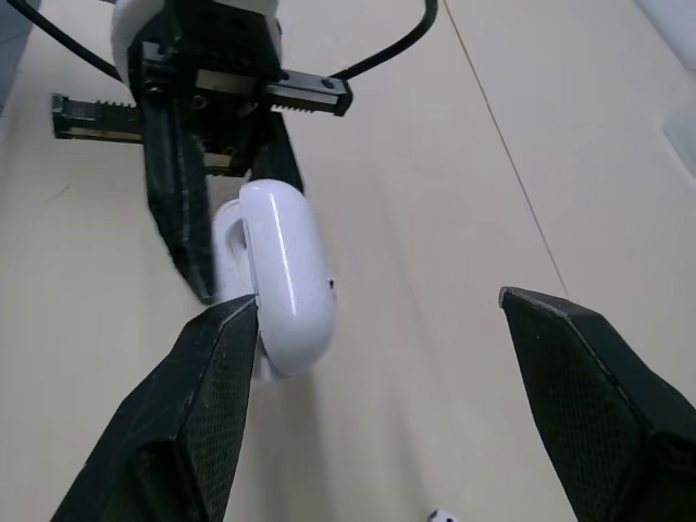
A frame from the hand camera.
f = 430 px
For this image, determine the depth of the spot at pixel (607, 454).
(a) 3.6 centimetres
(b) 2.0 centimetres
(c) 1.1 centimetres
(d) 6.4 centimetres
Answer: d
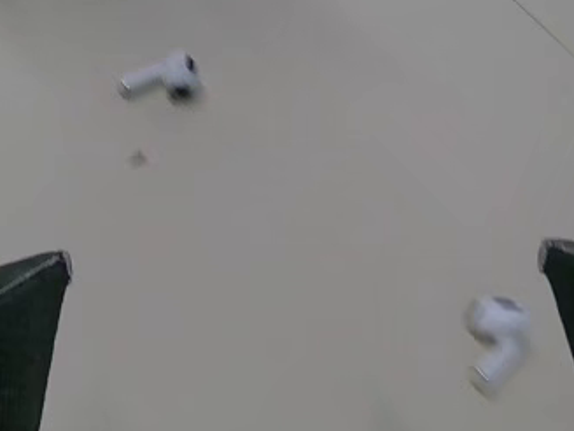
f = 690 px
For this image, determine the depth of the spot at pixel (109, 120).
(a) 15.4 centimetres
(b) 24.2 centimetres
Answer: b
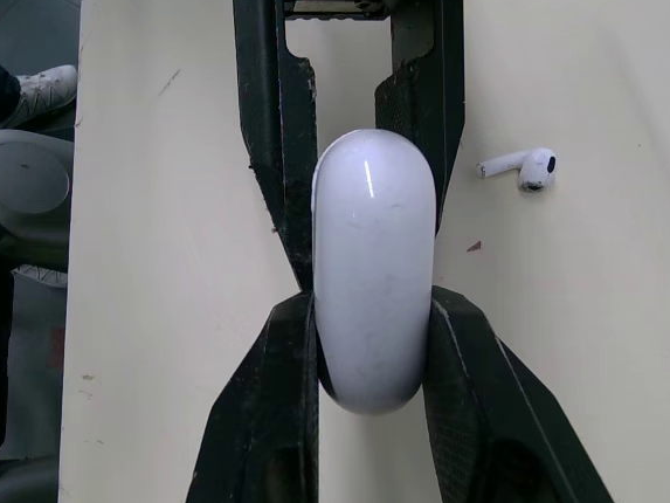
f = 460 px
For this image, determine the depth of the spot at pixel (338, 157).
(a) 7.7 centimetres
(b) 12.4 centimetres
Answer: a
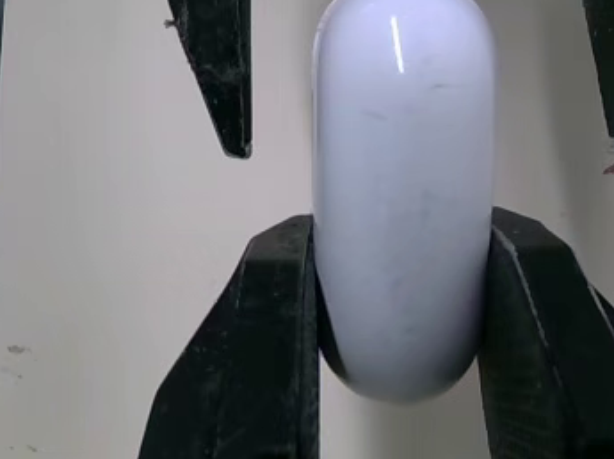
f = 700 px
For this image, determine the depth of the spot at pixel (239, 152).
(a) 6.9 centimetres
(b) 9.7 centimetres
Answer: b
